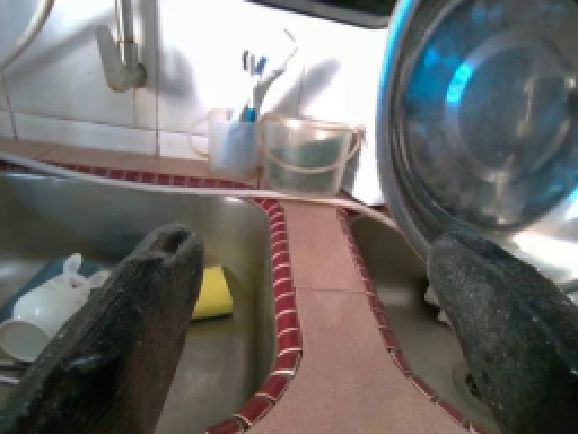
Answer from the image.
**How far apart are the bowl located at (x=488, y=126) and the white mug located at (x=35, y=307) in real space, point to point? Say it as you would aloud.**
Forty-two centimetres.

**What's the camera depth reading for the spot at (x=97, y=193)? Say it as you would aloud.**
Forty-five centimetres.

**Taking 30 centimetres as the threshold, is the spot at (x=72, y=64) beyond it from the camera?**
Yes.

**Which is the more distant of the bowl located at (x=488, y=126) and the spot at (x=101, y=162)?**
The spot at (x=101, y=162).

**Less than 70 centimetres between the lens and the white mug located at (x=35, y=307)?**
Yes.

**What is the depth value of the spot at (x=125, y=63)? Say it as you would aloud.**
Forty-three centimetres.

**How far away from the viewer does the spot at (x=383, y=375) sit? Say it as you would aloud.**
Twenty-four centimetres.

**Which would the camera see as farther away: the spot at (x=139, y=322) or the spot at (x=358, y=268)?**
The spot at (x=358, y=268).

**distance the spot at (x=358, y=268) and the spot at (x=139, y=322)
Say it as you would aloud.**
Thirty centimetres.

